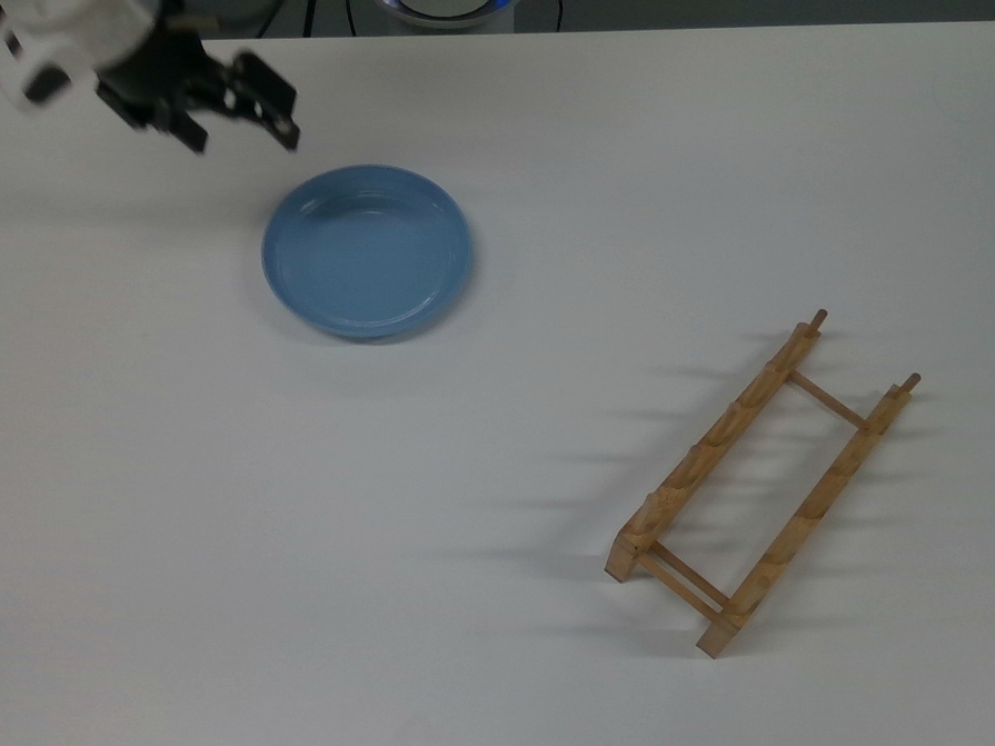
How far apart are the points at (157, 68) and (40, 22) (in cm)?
8.3
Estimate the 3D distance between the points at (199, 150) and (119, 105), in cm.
7.9
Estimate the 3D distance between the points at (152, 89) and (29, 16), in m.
0.099
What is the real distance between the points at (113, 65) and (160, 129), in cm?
12.9
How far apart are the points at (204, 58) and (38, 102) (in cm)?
12.0
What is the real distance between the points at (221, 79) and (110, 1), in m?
0.110
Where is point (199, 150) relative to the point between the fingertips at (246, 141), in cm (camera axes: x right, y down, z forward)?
-4.3, 0.5, 0.9
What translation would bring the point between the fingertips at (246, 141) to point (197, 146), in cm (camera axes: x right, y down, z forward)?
-4.4, 0.2, 0.7
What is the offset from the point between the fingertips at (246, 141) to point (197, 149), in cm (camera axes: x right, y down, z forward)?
-4.4, 0.5, 0.7
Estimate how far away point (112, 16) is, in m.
0.646
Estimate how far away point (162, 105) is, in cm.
76.2
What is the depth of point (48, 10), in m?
0.623
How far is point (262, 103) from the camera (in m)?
0.751
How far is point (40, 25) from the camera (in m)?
0.634
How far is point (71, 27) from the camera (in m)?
0.637
